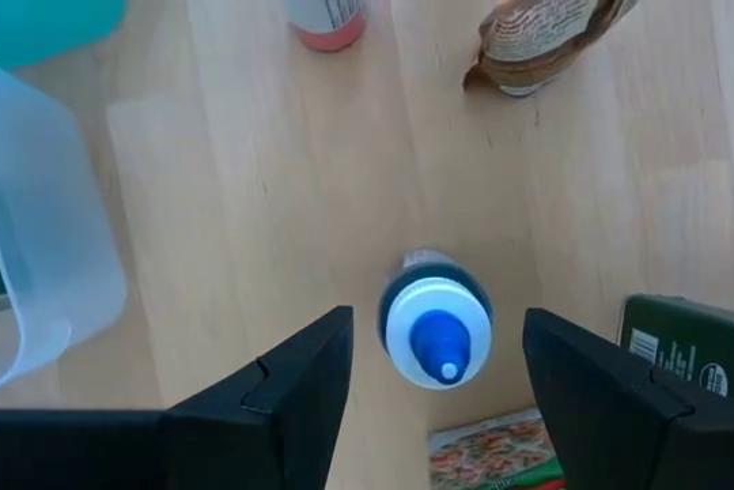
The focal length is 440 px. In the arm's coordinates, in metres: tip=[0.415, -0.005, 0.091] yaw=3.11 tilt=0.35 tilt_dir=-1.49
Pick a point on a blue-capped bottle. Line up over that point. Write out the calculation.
Blue-capped bottle: pixel (434, 311)
Where the gripper would land: (437, 326)
Gap right in the image: about -0.001 m
Gap up in the image: about 0.003 m
Image right, in the arm's axes = (cos(yaw), sin(yaw)) = (cos(3.11), sin(3.11)) = (-1.000, 0.032)
Image up, in the arm's axes = (-sin(yaw), cos(yaw)) = (-0.032, -1.000)
Move = gap right * image right + gap up * image up = -0.001 * (-1.000, 0.032) + 0.003 * (-0.032, -1.000) = (0.001, -0.003) m
New position = tip + move = (0.415, -0.005) + (0.001, -0.003) = (0.416, -0.008) m
Length of the move = sqrt(0.001^2 + (-0.003)^2) = 0.003 m
Lined up before the move (within 0.02 m)? 0.003 < 0.02, so yes
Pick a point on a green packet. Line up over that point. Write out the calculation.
Green packet: pixel (494, 455)
Where the gripper would land: (437, 326)
Gap right in the image: about 0.026 m
Gap up in the image: about -0.065 m
Image right, in the arm's axes = (cos(yaw), sin(yaw)) = (cos(3.11), sin(3.11)) = (-1.000, 0.032)
Image up, in the arm's axes = (-sin(yaw), cos(yaw)) = (-0.032, -1.000)
Move = gap right * image right + gap up * image up = 0.026 * (-1.000, 0.032) + (-0.065) * (-0.032, -1.000) = (-0.024, 0.066) m
New position = tip + move = (0.415, -0.005) + (-0.024, 0.066) = (0.391, 0.061) m
Length of the move = sqrt((-0.024)^2 + 0.066^2) = 0.070 m
Lined up before the move (within 0.02 m)? 0.070 >= 0.02, so no
